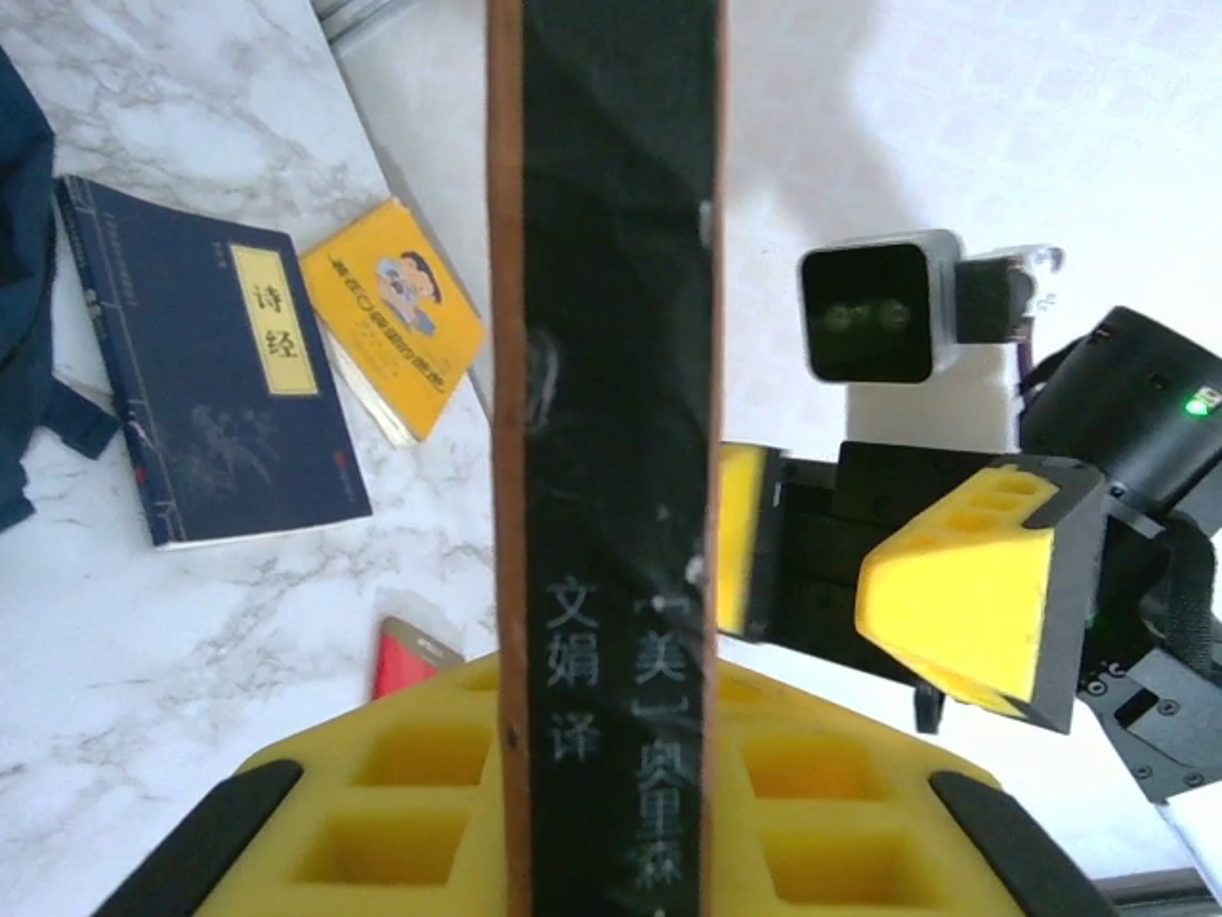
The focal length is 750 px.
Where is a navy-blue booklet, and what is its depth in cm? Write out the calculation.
Position in the image: (226, 402)
Edges: (172, 208), (264, 534)
Size in pixels = √((264 - 172)² + (534 - 208)²) = 339 px
Real size ≈ 18.4 cm
Distance from the camera = focal length × real size / size in pixels = 750 × 18.4 / 339 = 40.7 cm
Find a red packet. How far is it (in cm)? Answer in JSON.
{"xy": [413, 658], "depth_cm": 45.3}
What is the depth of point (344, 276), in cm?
52.7
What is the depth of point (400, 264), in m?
0.605
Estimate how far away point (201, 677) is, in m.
0.329
